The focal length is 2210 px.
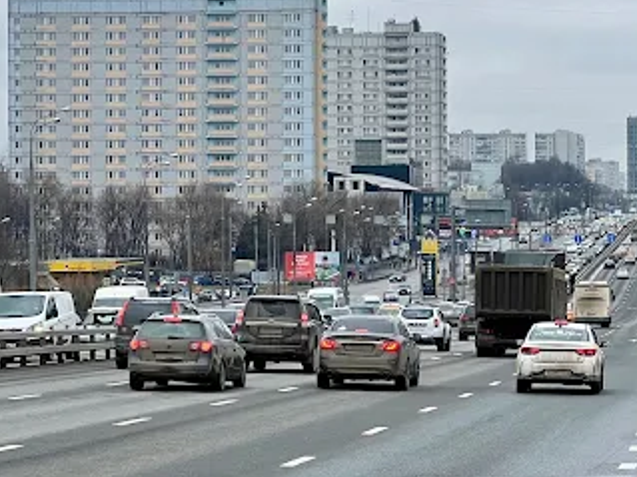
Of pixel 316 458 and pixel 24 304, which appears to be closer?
pixel 316 458

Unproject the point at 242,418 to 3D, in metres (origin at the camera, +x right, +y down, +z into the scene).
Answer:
(-1.10, 2.61, 32.15)

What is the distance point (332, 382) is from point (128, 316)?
521 inches

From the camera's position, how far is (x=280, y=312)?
171 feet

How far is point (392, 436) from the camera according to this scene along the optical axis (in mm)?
28456

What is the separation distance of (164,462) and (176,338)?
687 inches

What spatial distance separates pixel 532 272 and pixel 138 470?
149ft

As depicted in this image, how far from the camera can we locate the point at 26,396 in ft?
129

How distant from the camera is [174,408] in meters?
35.0

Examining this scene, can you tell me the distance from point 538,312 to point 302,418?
35017 mm

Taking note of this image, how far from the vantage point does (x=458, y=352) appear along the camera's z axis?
248ft

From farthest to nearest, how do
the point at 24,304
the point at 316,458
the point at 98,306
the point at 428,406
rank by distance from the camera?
the point at 98,306
the point at 24,304
the point at 428,406
the point at 316,458

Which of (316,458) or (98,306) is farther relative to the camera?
(98,306)

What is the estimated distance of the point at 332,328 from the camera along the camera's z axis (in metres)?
43.6

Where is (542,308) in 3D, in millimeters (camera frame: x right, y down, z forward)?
(6769, 2113, 66784)

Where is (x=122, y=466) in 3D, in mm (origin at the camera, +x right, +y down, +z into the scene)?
(-2022, 2353, 22937)

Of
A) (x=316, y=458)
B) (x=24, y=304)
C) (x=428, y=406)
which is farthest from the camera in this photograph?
(x=24, y=304)

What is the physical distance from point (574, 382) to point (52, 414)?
41.7 feet

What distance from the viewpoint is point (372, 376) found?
42751 millimetres

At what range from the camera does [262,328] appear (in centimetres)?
5258

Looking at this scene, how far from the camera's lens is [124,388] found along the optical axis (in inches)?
1683

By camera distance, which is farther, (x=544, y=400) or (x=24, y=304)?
(x=24, y=304)

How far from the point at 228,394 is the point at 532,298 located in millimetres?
28088
